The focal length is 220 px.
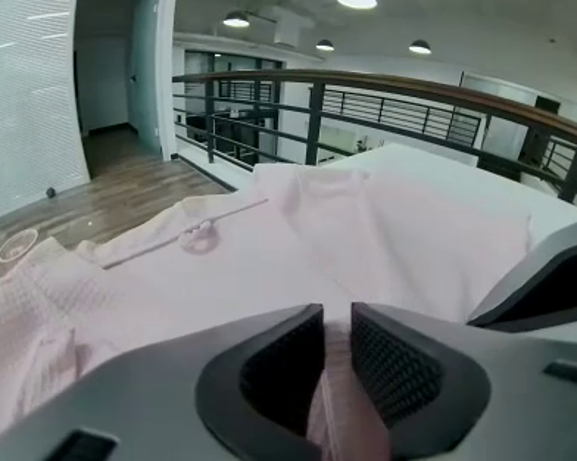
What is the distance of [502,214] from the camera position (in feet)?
0.67

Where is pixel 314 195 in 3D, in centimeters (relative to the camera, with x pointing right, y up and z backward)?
(2.6, 3.6, -22.1)

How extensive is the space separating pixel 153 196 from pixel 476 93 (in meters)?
2.26

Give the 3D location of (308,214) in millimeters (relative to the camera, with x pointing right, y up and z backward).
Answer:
(18, 14, -197)

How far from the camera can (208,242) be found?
0.17 m

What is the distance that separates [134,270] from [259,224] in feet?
0.32

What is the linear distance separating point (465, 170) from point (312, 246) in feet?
1.47

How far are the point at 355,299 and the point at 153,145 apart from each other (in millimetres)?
3204

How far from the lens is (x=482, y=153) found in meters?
0.64

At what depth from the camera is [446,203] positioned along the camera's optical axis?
0.21m

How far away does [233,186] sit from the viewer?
1844mm

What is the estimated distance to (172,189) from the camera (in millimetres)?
1923

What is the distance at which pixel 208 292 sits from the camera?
135 millimetres

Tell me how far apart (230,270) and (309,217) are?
0.269 ft

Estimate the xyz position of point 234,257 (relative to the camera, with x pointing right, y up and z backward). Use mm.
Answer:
(-38, -19, -161)

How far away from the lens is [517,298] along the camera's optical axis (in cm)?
7.2

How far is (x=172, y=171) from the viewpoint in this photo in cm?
223.9

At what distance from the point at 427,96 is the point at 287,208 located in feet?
2.93
